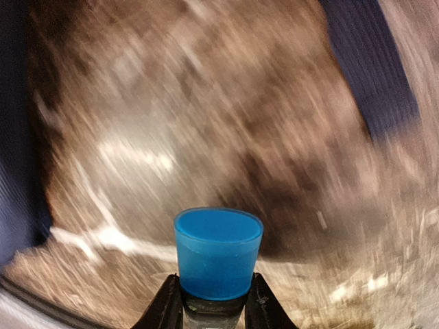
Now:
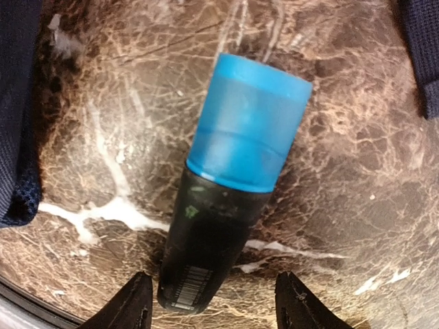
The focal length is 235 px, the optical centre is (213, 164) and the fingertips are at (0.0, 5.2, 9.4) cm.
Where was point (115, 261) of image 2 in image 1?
[117, 275]
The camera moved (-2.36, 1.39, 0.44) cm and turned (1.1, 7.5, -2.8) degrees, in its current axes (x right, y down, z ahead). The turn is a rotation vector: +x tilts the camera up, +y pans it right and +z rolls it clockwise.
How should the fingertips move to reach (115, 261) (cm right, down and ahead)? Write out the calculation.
In image 1: (117, 275)
Lens distortion: too large to triangulate
Depth: about 9.7 cm
Right of the camera: about -4.6 cm
Down from the camera: about 4.5 cm
Offset = (right, down, depth) - fingertips = (-4.6, 4.5, 9.7) - (0.0, 5.2, 9.4) = (-4.6, -0.7, 0.3) cm
Would closing now pinch that exact spot? maybe
